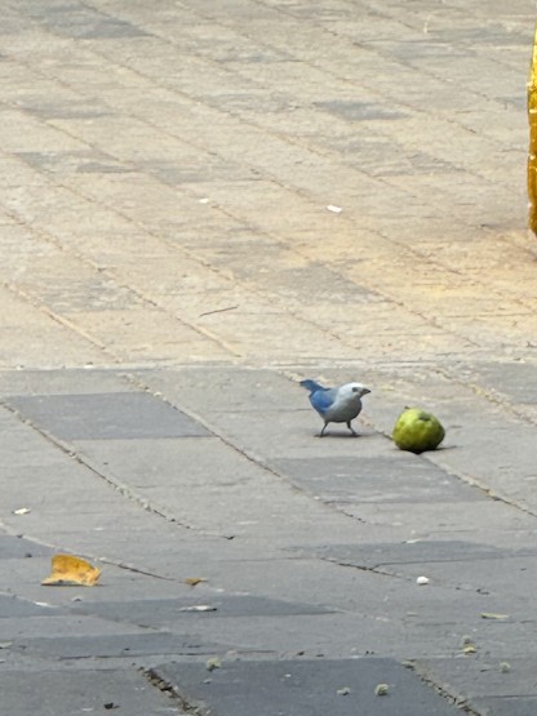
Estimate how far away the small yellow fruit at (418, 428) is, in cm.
1789.1
